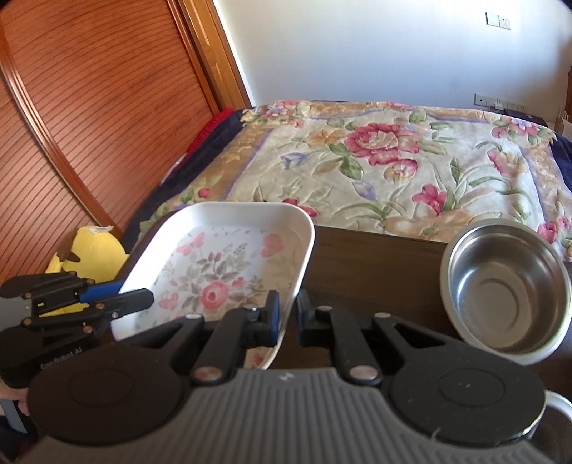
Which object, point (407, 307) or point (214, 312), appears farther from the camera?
point (407, 307)

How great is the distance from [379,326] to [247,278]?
0.343 ft

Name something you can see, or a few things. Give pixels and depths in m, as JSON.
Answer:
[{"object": "tray", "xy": [221, 263], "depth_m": 0.183}, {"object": "steel bowl", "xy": [500, 285], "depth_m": 0.182}, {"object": "yellow plush toy", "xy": [89, 246], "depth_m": 0.543}]

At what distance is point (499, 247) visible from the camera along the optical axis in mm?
181

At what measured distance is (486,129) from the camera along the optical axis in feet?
2.42

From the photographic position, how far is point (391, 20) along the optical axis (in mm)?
1137

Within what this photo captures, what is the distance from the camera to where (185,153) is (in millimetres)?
980

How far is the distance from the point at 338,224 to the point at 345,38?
58.21 inches

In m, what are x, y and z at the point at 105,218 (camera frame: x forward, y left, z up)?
(0.710, 0.588, 0.051)

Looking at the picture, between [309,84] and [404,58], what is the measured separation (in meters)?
0.74

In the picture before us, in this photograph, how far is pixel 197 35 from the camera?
2.732 ft

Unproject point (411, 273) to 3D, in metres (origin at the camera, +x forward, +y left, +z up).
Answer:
(0.223, -0.114, -0.037)

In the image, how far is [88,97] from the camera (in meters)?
0.56

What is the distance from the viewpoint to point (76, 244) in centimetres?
54.0

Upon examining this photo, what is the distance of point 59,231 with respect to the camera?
0.59m

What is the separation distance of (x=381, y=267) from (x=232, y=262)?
0.14 metres

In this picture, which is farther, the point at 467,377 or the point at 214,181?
the point at 214,181

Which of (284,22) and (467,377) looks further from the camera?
(284,22)
